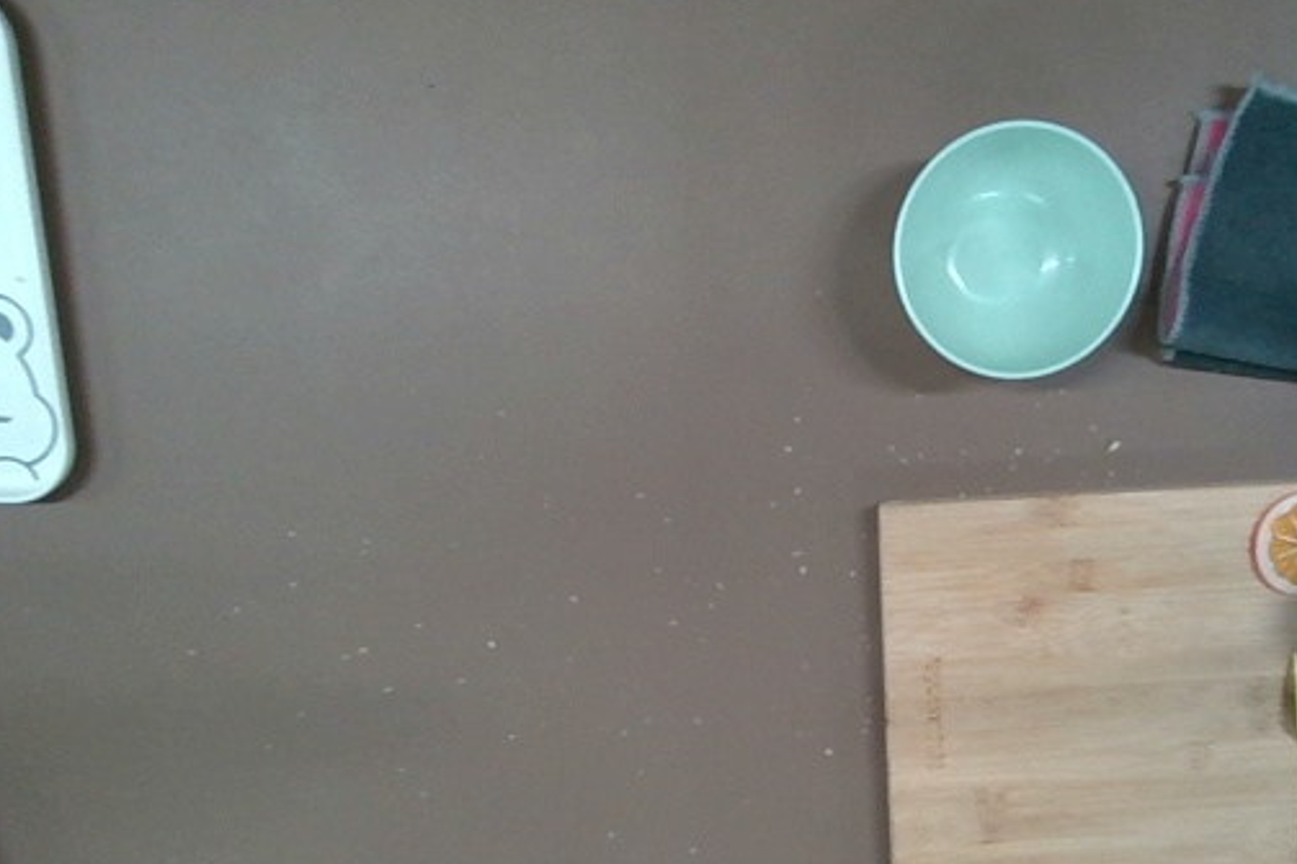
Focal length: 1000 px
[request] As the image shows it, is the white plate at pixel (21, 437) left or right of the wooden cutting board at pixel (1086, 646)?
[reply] Left.
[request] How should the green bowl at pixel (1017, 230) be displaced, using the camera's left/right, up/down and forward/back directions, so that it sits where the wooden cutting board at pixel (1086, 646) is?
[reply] Right: 0.049 metres / down: 0.217 metres / forward: 0.046 metres.
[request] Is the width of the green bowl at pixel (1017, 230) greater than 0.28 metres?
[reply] No.
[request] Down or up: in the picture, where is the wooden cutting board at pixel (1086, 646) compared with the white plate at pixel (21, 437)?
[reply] Down.
